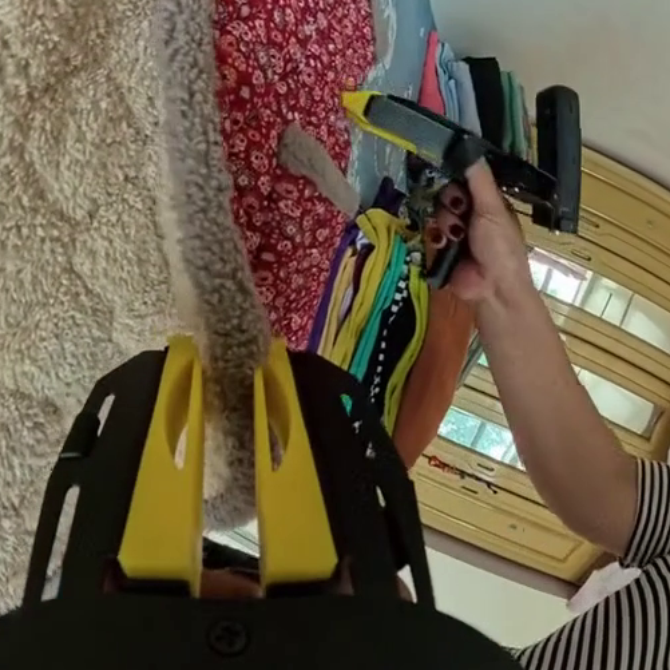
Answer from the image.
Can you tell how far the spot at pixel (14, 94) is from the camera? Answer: Around 8.6 centimeters.
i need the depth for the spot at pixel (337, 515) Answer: Somewhere near 7.2 centimeters.
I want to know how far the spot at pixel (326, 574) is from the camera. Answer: The camera is 6.2 centimeters from the spot at pixel (326, 574).
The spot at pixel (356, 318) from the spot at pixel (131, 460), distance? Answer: About 68.6 centimeters.
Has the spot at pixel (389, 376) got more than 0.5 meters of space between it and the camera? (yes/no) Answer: Yes
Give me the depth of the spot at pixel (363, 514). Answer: About 7.4 centimeters from the camera.
